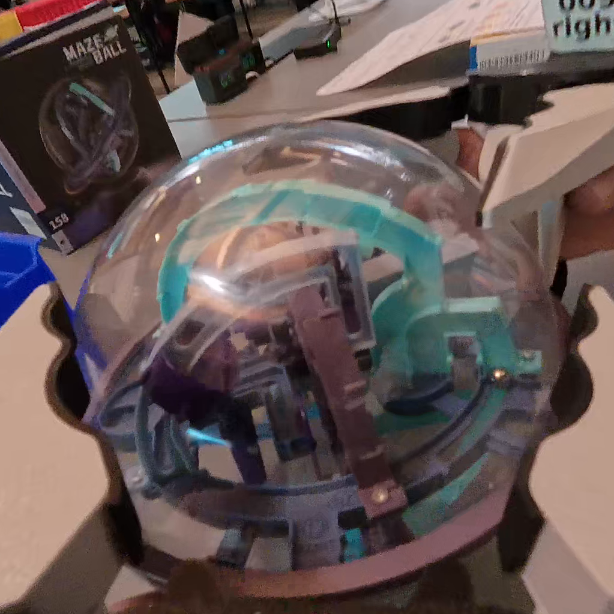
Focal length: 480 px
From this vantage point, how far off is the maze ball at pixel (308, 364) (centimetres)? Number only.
11.3
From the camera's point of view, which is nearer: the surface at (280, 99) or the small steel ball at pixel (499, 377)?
small steel ball at pixel (499, 377)
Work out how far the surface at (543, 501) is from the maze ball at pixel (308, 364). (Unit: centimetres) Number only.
5.8
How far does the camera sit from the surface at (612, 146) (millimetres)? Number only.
138
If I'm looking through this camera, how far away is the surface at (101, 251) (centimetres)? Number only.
13.7
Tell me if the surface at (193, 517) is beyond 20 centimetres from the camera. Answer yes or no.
no
